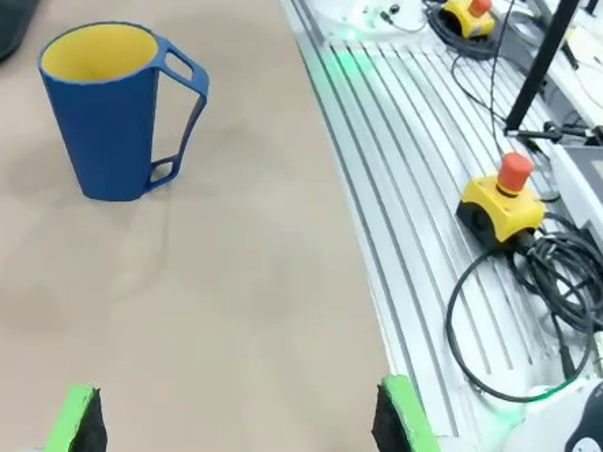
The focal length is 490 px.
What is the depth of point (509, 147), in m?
0.668
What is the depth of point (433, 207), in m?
0.580
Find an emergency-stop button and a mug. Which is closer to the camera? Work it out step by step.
Emergency-stop button: pixel (502, 195), depth ≈ 51.5 cm
Mug: pixel (116, 115), depth ≈ 28.5 cm
Compare the depths: 28.5 < 51.5
Closer: mug
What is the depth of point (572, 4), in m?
0.434
